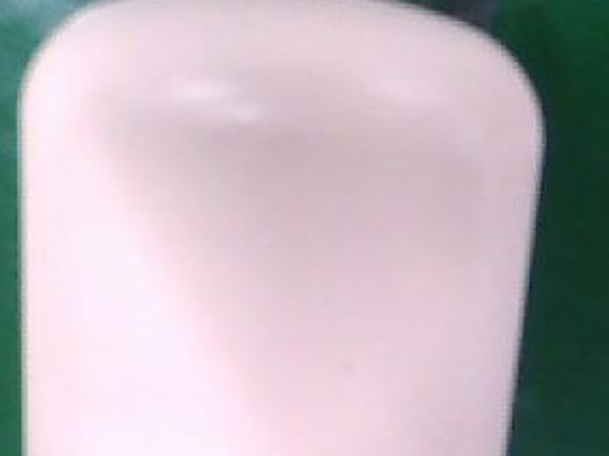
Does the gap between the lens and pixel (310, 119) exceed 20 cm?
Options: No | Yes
No
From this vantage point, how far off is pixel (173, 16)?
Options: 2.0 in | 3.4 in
3.4 in
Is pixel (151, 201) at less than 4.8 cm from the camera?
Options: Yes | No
No
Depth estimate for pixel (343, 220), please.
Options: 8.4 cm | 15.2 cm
8.4 cm
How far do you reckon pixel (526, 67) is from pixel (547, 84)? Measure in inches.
0.2 in.
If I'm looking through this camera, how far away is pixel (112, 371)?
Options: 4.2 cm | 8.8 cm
8.8 cm
